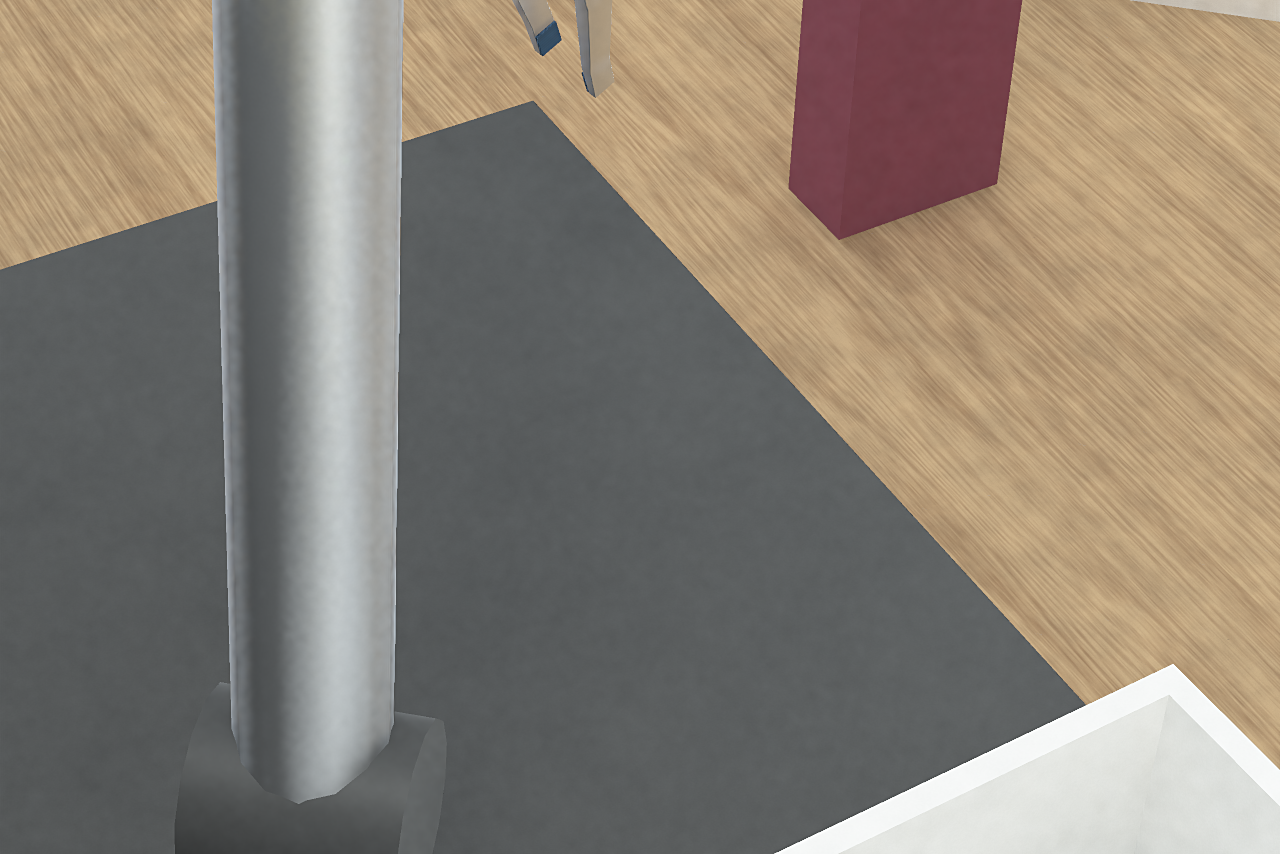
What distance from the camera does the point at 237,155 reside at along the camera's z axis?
946 millimetres

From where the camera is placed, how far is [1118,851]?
1168 mm

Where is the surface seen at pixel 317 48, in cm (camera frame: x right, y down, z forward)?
(-10.1, -11.8, 91.6)

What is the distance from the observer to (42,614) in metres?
1.430

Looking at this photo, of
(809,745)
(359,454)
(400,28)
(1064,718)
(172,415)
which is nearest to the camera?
(400,28)

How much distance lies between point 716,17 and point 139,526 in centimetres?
193.3

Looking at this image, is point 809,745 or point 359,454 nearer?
point 359,454

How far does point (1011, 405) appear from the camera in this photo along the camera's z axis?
2838mm

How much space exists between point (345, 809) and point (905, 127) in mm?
1963

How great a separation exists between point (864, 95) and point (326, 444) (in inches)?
77.02

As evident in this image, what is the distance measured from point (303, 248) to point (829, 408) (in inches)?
74.62

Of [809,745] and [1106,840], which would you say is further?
[809,745]

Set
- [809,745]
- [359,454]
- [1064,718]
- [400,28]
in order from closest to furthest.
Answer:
[400,28]
[359,454]
[1064,718]
[809,745]

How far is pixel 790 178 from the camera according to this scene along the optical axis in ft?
10.046

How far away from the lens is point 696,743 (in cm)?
137.9

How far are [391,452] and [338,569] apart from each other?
4.6 centimetres

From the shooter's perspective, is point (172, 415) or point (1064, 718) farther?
point (172, 415)

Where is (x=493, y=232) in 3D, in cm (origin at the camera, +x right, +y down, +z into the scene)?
(-8.3, -11.0, 165.8)

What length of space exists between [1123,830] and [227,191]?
1.476 feet

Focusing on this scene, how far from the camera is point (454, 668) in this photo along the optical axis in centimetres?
141.1

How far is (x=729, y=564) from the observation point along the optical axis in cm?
146.8

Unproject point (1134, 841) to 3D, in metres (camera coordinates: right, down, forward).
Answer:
(0.197, 0.165, 1.170)

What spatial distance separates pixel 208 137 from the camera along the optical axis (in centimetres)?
311.9
